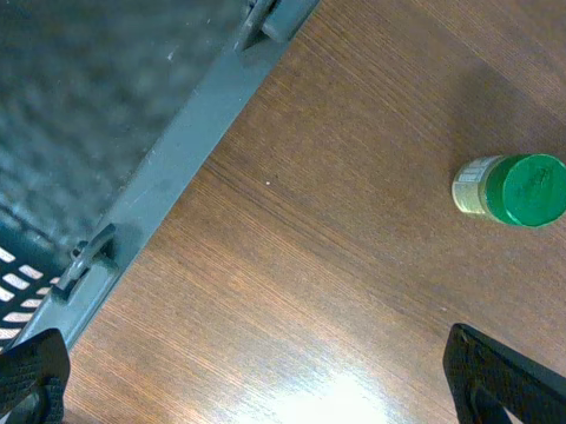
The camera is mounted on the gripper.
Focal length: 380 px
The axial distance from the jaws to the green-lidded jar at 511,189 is 24.2 centimetres.
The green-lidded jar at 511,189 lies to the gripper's right.
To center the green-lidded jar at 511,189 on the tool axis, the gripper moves 22.4 centimetres to the right and 5.7 centimetres down.
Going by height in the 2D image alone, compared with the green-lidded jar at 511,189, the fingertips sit lower.
